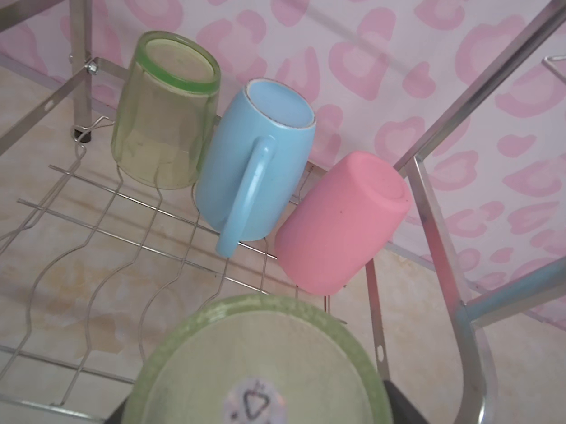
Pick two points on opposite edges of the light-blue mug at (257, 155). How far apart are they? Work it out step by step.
True size ≈ 12.9 cm
Opposite edges: (218, 253), (285, 85)
Apparent size = √((285 - 218)² + (253 - 85)²) = 181 px
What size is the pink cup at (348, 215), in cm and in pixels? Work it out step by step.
True size ≈ 11.9 cm
Opposite edges: (290, 278), (393, 168)
Apparent size = √((393 - 290)² + (278 - 168)²) = 151 px
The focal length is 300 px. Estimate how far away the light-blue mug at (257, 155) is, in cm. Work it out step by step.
Distance from the camera = focal length × true size / apparent size = 300 × 12.9 / 181 = 21.4 cm
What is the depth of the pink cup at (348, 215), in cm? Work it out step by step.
Distance from the camera = focal length × true size / apparent size = 300 × 11.9 / 151 = 23.6 cm
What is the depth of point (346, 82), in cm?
33.5
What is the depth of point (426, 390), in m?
0.339
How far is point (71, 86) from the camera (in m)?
0.250
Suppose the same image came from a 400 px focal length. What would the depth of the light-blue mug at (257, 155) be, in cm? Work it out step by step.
Distance from the camera = focal length × true size / apparent size = 400 × 12.9 / 181 = 28.5 cm
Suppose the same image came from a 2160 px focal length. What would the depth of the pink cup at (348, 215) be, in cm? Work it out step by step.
Distance from the camera = focal length × true size / apparent size = 2160 × 11.9 / 151 = 170.2 cm
